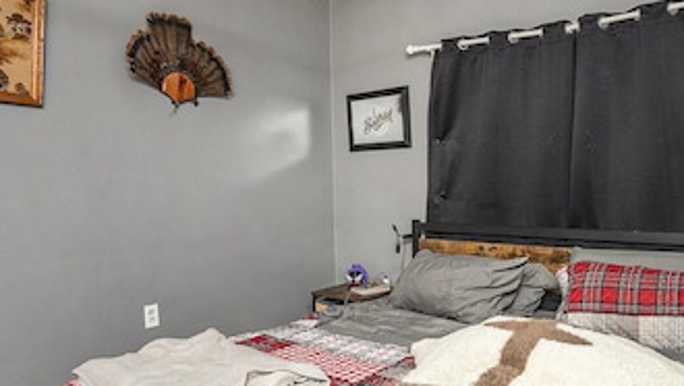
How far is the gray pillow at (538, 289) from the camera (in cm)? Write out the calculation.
Edge pixels: (534, 262), (534, 315)
Real size ≈ 25.5 cm
Size in the image = 315 − 262 = 53 px
Focal length ≈ 560 px
Distance = focal length × real size / size in the image = 560 × 25.5 / 53 = 269.4 cm
